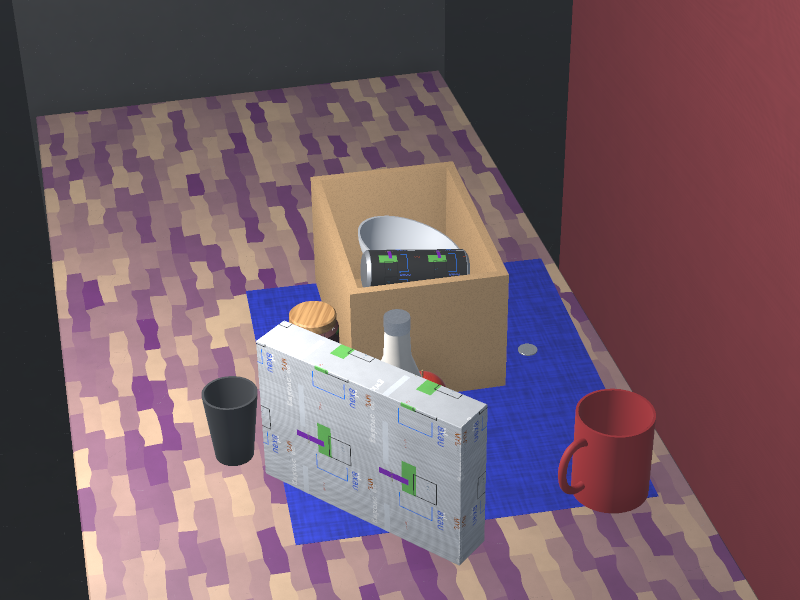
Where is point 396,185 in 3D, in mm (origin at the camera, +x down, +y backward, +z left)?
(-158, -2210, 5)

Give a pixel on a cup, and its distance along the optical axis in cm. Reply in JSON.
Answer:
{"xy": [231, 418], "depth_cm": 188.9}

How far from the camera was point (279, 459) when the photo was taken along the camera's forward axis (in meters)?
1.897

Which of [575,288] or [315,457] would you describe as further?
[575,288]

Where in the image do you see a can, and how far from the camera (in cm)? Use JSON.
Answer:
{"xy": [411, 265], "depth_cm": 202.3}

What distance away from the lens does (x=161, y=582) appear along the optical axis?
5.817 ft

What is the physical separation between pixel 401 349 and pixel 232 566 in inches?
12.14

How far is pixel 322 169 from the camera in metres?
2.557

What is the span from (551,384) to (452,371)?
0.440 ft

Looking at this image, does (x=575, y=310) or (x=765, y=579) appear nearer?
(x=575, y=310)

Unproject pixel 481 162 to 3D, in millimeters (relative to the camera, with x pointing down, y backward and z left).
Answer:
(-221, -2571, -131)

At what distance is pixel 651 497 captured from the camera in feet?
6.180

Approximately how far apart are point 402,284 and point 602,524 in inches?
14.94

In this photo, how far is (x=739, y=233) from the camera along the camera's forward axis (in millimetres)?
2287

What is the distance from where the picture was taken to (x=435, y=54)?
9.312ft

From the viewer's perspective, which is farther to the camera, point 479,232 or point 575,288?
point 575,288

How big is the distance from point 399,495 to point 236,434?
233mm

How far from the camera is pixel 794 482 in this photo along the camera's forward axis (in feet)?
7.287

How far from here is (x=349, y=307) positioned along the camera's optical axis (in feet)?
6.431
